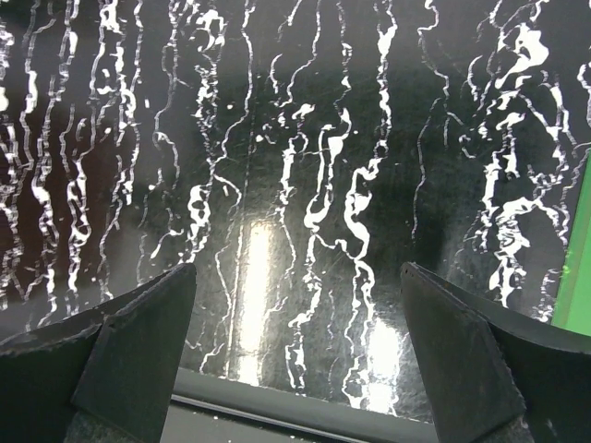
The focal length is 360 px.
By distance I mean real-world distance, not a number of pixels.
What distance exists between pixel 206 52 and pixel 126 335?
1.221 feet

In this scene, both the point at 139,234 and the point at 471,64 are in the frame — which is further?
the point at 139,234

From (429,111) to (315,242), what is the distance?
0.538ft

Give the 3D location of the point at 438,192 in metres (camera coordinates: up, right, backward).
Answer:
(0.031, 0.128, -0.333)

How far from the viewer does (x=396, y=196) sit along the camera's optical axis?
0.342 metres

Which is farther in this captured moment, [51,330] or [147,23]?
[147,23]

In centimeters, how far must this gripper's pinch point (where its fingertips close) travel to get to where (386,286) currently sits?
21.6

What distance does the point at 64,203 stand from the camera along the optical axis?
1.422 feet

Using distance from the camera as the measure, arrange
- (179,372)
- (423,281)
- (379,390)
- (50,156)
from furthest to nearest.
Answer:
1. (50,156)
2. (179,372)
3. (379,390)
4. (423,281)

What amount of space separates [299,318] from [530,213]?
233 mm

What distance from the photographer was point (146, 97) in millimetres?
407

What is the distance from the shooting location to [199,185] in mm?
390

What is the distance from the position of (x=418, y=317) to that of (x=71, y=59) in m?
0.498

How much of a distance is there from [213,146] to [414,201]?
0.214 m

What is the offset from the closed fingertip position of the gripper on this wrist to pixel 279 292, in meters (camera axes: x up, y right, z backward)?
(-0.049, -0.018, -0.220)

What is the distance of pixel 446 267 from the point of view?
33.1 cm

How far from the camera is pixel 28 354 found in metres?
0.060

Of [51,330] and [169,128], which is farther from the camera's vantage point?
[169,128]

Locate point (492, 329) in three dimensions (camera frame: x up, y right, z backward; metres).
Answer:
(-0.024, 0.044, -0.082)

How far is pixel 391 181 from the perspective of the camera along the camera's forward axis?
34.3 centimetres

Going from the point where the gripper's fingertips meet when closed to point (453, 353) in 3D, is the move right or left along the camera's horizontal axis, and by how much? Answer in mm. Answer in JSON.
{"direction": "right", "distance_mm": 44}

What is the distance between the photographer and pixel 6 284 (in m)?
0.455

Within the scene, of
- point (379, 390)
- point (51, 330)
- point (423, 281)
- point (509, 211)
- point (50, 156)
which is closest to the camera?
point (51, 330)

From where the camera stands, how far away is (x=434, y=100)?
0.334 meters

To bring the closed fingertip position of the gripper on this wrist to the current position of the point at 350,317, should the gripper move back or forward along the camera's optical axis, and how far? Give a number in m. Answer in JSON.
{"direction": "forward", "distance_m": 0.203}

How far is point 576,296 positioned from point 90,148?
520 mm

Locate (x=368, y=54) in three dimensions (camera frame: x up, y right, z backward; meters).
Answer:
(0.165, 0.068, -0.348)
